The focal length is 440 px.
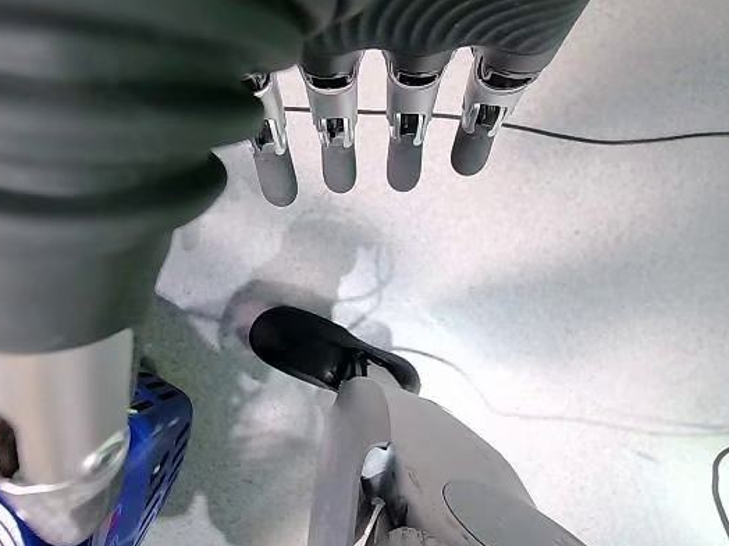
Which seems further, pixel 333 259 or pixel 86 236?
pixel 333 259

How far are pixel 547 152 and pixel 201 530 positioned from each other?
599 mm

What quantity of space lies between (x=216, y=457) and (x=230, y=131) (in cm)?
52.1

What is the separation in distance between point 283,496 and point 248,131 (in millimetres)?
532

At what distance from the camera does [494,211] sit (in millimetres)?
533

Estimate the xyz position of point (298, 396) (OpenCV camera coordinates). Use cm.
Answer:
(-7.6, 14.4, 50.7)

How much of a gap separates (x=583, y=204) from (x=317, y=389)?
388 millimetres

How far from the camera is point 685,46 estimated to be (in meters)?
0.547

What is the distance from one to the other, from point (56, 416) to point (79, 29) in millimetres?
54

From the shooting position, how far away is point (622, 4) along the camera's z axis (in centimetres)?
54.9

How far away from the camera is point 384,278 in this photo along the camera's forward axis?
1.735 feet

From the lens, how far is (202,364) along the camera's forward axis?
502 mm

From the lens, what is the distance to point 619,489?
20.74 inches

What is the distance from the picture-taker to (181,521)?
1.618 feet

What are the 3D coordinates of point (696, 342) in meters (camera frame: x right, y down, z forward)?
(0.405, 0.085, 0.536)

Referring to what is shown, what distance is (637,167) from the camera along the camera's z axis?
539mm

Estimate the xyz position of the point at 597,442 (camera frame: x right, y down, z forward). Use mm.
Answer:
(281, 205, 527)

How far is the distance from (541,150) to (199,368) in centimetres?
47.9

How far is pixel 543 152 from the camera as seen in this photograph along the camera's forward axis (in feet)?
1.756

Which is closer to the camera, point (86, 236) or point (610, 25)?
point (86, 236)
